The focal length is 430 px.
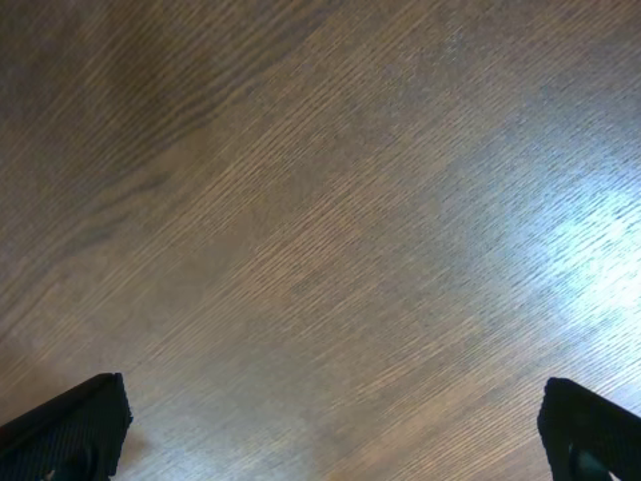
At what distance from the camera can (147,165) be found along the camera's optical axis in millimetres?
253

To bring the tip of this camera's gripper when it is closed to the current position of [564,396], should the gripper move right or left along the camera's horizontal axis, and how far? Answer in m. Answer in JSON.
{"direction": "right", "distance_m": 0.046}

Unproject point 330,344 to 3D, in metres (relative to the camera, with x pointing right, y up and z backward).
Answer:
(0.007, -0.067, -0.280)

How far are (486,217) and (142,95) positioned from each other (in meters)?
0.205

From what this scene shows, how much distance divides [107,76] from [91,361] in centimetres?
18.6

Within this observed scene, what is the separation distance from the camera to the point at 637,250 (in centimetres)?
24.5

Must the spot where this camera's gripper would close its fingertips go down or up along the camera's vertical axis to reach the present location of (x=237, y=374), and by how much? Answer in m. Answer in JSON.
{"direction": "down", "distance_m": 0.056}

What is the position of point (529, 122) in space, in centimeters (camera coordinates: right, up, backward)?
(11.2, 6.3, -22.9)

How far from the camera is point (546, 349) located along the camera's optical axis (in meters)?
0.269

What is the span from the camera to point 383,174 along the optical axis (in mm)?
243

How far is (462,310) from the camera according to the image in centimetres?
26.6

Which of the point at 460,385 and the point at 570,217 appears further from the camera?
the point at 460,385

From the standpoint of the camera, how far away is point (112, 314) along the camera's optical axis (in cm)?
28.5

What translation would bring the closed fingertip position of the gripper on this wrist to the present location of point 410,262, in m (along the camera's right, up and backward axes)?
(0.052, 0.021, -0.164)

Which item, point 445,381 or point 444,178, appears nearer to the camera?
point 444,178

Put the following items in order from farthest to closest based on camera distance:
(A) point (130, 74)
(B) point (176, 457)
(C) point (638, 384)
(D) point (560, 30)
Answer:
(B) point (176, 457), (C) point (638, 384), (A) point (130, 74), (D) point (560, 30)

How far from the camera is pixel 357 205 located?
25.0 centimetres

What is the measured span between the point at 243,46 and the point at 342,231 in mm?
114

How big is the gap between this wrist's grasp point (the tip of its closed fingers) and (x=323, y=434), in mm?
231

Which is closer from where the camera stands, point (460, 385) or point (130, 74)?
point (130, 74)

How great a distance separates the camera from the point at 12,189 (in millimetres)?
264

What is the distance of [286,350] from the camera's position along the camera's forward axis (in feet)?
0.931

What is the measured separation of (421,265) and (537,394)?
121 millimetres

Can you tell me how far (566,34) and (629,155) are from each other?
2.93 inches

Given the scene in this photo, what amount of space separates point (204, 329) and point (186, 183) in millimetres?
95

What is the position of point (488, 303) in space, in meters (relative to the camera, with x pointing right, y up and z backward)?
(0.103, -0.039, -0.263)

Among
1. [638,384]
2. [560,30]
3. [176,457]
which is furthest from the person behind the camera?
[176,457]
